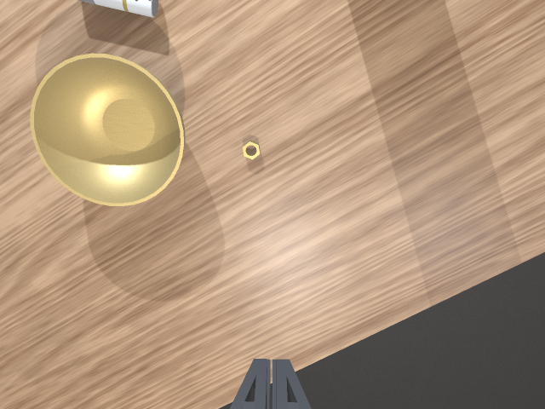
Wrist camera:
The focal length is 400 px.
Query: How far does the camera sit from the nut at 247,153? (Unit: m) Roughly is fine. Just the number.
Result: 0.40
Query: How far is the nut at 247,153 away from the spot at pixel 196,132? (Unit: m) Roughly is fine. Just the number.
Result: 0.06
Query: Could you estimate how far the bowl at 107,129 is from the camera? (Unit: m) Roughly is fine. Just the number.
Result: 0.39
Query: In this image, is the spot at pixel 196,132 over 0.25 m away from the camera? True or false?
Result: true
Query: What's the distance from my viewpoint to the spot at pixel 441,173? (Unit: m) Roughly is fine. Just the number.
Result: 0.41
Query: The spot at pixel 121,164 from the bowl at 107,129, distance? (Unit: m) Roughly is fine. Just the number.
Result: 0.04
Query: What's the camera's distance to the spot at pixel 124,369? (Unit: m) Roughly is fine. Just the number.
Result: 0.50
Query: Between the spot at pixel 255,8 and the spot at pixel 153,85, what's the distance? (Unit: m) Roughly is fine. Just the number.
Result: 0.12
